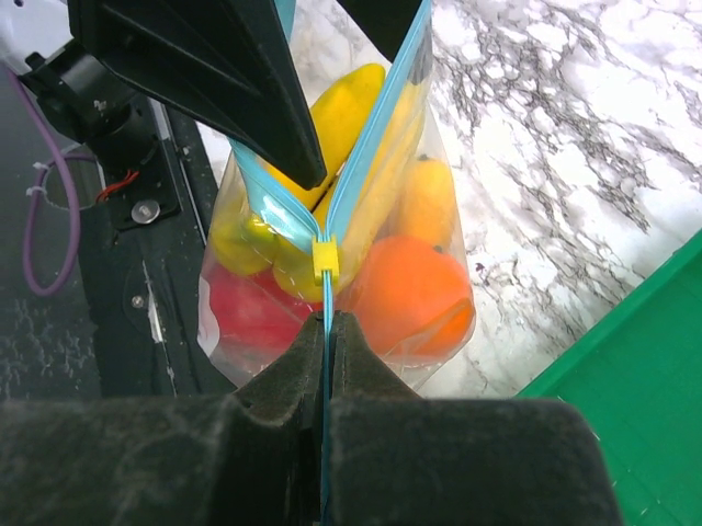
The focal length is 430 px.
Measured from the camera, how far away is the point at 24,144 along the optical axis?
510 mm

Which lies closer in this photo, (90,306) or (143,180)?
(90,306)

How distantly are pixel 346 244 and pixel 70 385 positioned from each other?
1.194 ft

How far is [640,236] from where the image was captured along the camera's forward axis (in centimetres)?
41.8

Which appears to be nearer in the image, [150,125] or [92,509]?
[92,509]

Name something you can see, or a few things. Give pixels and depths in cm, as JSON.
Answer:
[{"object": "red fruit", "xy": [253, 312], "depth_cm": 17.9}, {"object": "yellow slider", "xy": [326, 260], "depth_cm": 13.3}, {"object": "black arm mounts", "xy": [133, 186], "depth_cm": 46.9}]

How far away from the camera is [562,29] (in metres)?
0.548

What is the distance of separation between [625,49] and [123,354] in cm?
66.6

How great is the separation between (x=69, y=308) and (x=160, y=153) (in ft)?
0.631

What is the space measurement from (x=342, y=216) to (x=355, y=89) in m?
0.126

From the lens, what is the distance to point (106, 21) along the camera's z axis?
4.79 inches

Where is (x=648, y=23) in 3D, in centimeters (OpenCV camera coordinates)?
(37.6, -31.1, 54.3)

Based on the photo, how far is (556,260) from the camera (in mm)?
412

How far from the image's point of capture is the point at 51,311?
0.418 meters

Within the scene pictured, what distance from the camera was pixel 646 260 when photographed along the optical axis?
0.407 m

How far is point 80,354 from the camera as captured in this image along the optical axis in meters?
0.398

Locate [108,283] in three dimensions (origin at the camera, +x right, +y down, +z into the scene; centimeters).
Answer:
(-24.7, 1.7, 42.8)

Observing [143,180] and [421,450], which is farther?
[143,180]
